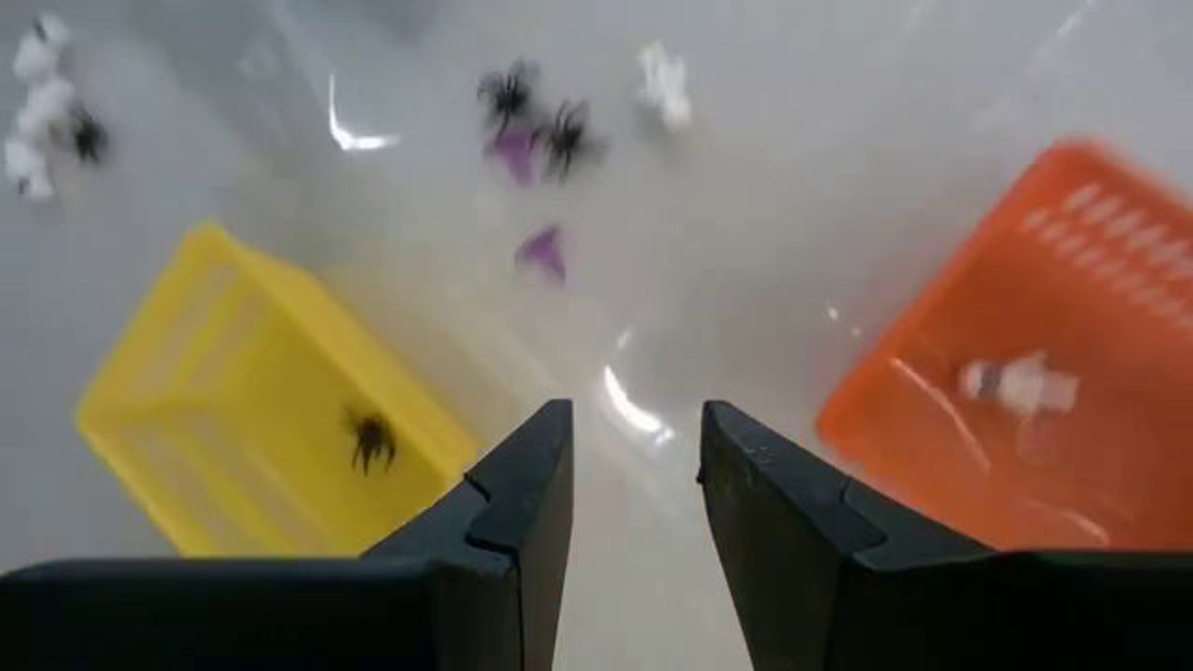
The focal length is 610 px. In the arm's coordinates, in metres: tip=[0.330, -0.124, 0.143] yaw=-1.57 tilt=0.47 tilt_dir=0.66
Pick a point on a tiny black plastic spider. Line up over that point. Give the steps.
Tiny black plastic spider: pixel (504, 90)
Going straight down, the gripper lands at: (727, 380)
Error right in the picture ≈ -0.095 m
Error up in the picture ≈ 0.126 m
Picture right, in the arm's axes = (cos(yaw), sin(yaw)) = (cos(-1.57), sin(-1.57)) = (0.001, -1.000)
Picture up, in the arm's axes = (-sin(yaw), cos(yaw)) = (1.000, 0.001)
Move = error right × picture right + error up × picture up = -0.095 × (0.001, -1.000) + 0.126 × (1.000, 0.001) = (0.126, 0.095) m
New position = tip + move = (0.330, -0.124) + (0.126, 0.095) = (0.456, -0.029) m
Distance to move = √(0.126² + 0.095²) = 0.158 m
Lined up to begin with (within 0.02 m)? 0.158 ≥ 0.02, so no
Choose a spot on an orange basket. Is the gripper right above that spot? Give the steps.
Orange basket: pixel (1063, 286)
Going straight down, the gripper lands at: (727, 380)
Error right in the picture ≈ 0.118 m
Error up in the picture ≈ 0.035 m
Picture right, in the arm's axes = (cos(yaw), sin(yaw)) = (cos(-1.57), sin(-1.57)) = (0.001, -1.000)
Picture up, in the arm's axes = (-sin(yaw), cos(yaw)) = (1.000, 0.001)
Move = error right × picture right + error up × picture up = 0.118 × (0.001, -1.000) + 0.035 × (1.000, 0.001) = (0.035, -0.118) m
New position = tip + move = (0.330, -0.124) + (0.035, -0.118) = (0.365, -0.242) m
Distance to move = √(0.035² + (-0.118)²) = 0.123 m
Lined up (within 0.02 m)? 0.123 ≥ 0.02, so no
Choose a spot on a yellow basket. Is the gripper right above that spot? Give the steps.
Yellow basket: pixel (243, 369)
Going straight down, the gripper lands at: (727, 380)
Error right in the picture ≈ -0.234 m
Error up in the picture ≈ 0.001 m
Picture right, in the arm's axes = (cos(yaw), sin(yaw)) = (cos(-1.57), sin(-1.57)) = (0.001, -1.000)
Picture up, in the arm's axes = (-sin(yaw), cos(yaw)) = (1.000, 0.001)
Move = error right × picture right + error up × picture up = -0.234 × (0.001, -1.000) + 0.001 × (1.000, 0.001) = (0.001, 0.234) m
New position = tip + move = (0.330, -0.124) + (0.001, 0.234) = (0.331, 0.110) m
Distance to move = √(0.001² + 0.234²) = 0.234 m
Lined up (within 0.02 m)? 0.234 ≥ 0.02, so no
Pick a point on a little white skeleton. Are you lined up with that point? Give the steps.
Little white skeleton: pixel (1029, 388)
Going straight down, the gripper lands at: (727, 380)
Error right in the picture ≈ 0.105 m
Error up in the picture ≈ -0.001 m
Picture right, in the arm's axes = (cos(yaw), sin(yaw)) = (cos(-1.57), sin(-1.57)) = (0.001, -1.000)
Picture up, in the arm's axes = (-sin(yaw), cos(yaw)) = (1.000, 0.001)
Move = error right × picture right + error up × picture up = 0.105 × (0.001, -1.000) + (-0.001) × (1.000, 0.001) = (-0.001, -0.105) m
New position = tip + move = (0.330, -0.124) + (-0.001, -0.105) = (0.329, -0.229) m
Distance to move = √((-0.001)² + (-0.105)²) = 0.105 m
Lined up (within 0.02 m)? 0.105 ≥ 0.02, so no
